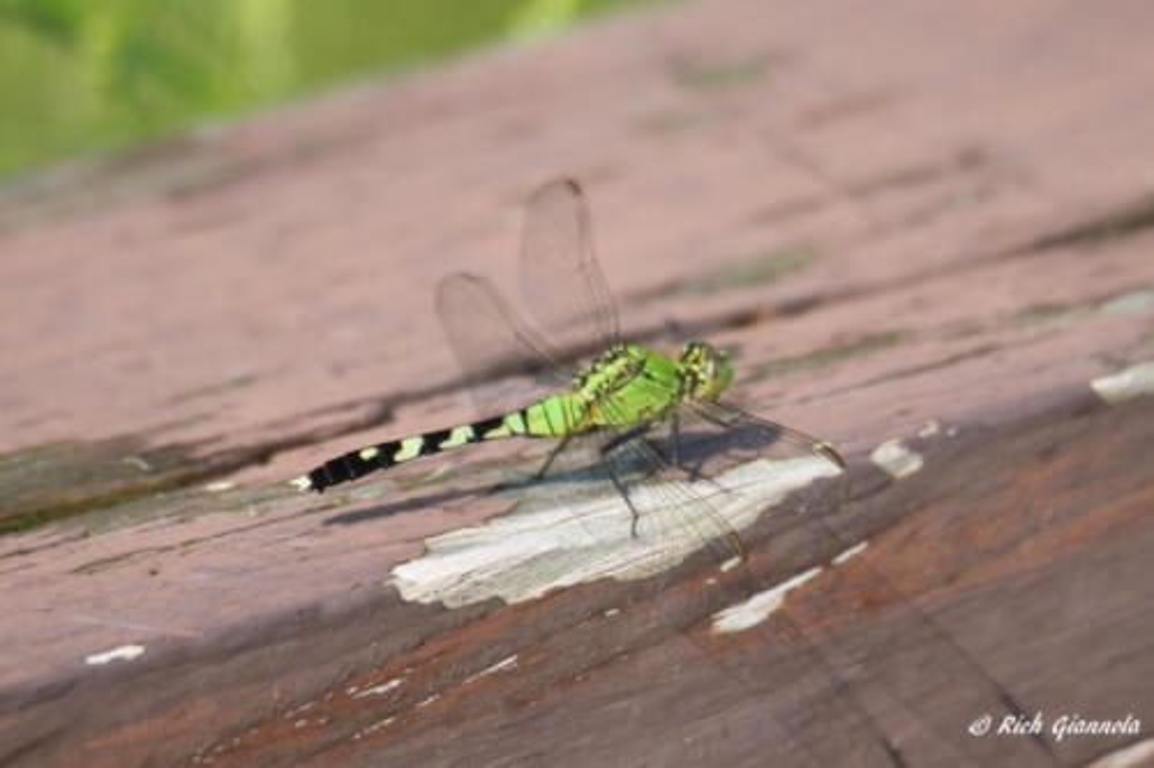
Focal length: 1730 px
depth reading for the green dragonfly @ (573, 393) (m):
0.198
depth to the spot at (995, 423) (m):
0.153
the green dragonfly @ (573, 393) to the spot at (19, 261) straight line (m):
0.072
